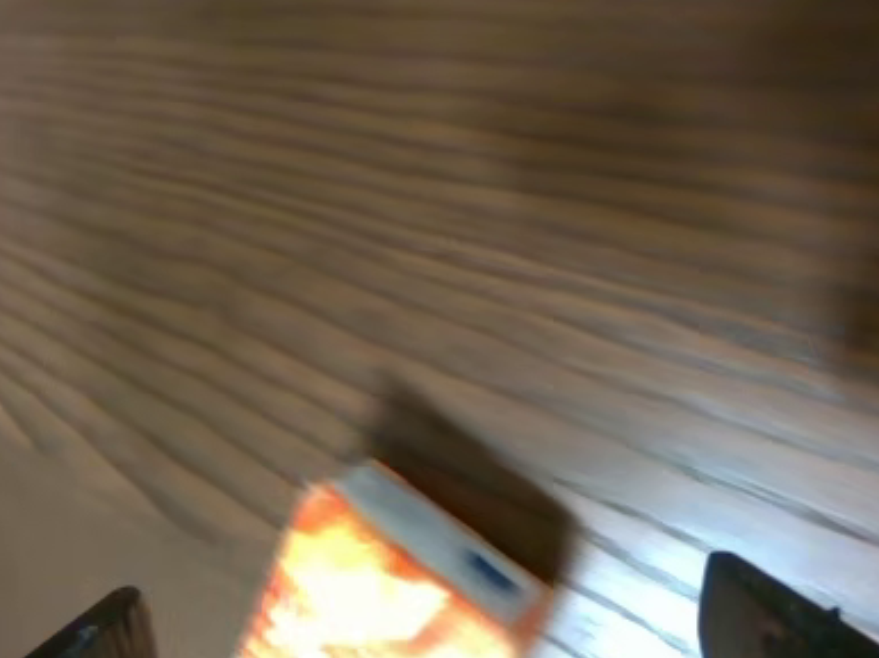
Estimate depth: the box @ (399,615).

About 14.4 centimetres.

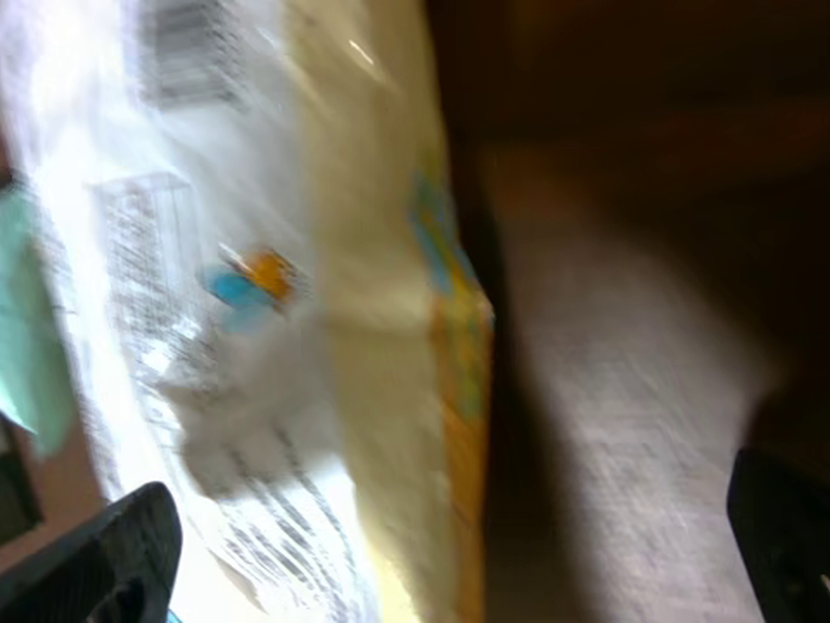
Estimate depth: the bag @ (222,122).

About 9.6 centimetres.

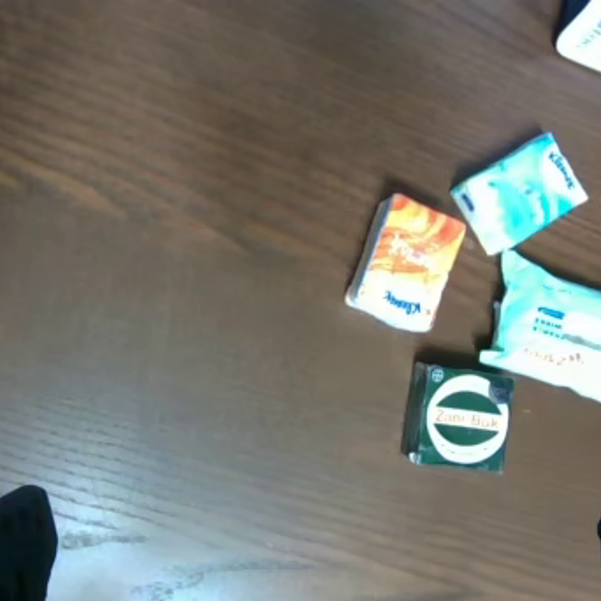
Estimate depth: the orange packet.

About 35.1 centimetres.

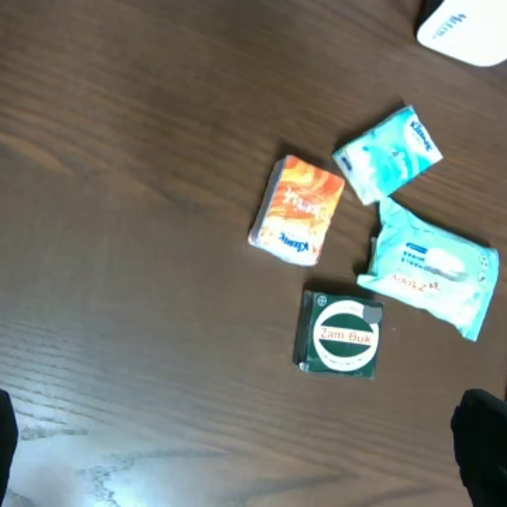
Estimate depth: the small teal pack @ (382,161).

About 36.7 centimetres.

